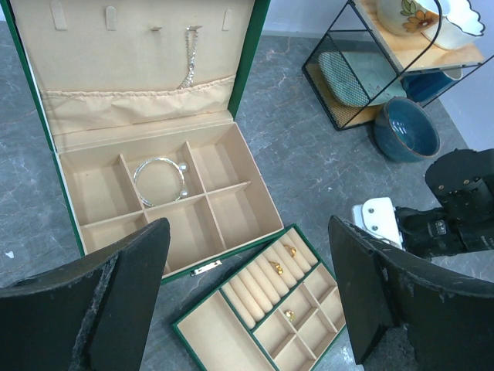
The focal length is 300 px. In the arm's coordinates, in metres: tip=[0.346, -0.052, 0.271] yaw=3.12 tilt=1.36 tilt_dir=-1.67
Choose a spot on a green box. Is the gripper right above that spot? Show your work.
Green box: at (231, 212)
Spot straight below the gripper: (174, 292)
Offset right in the image: about 0.068 m
Offset up in the image: about 0.113 m
Image right, in the arm's axes = (cos(yaw), sin(yaw)) = (cos(3.12), sin(3.12)) = (-1.000, 0.022)
Image up, in the arm's axes = (-sin(yaw), cos(yaw)) = (-0.022, -1.000)
Move = offset right * image right + offset up * image up = 0.068 * (-1.000, 0.022) + 0.113 * (-0.022, -1.000) = (-0.070, -0.112) m
Target = tip + move = (0.346, -0.052) + (-0.070, -0.112) = (0.276, -0.164) m
Distance to move = sqrt((-0.070)^2 + (-0.112)^2) = 0.132 m
Lined up (within 0.02 m)? 0.132 >= 0.02, so no
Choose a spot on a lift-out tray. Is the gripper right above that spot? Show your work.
Lift-out tray: at (205, 333)
Spot straight below the gripper: (174, 292)
Offset right in the image: about 0.041 m
Offset up in the image: about -0.044 m
Image right, in the arm's axes = (cos(yaw), sin(yaw)) = (cos(3.12), sin(3.12)) = (-1.000, 0.022)
Image up, in the arm's axes = (-sin(yaw), cos(yaw)) = (-0.022, -1.000)
Move = offset right * image right + offset up * image up = 0.041 * (-1.000, 0.022) + (-0.044) * (-0.022, -1.000) = (-0.040, 0.045) m
Target = tip + move = (0.346, -0.052) + (-0.040, 0.045) = (0.306, -0.007) m
Distance to move = sqrt((-0.040)^2 + 0.045^2) = 0.060 m
Lined up (within 0.02 m)? 0.060 >= 0.02, so no
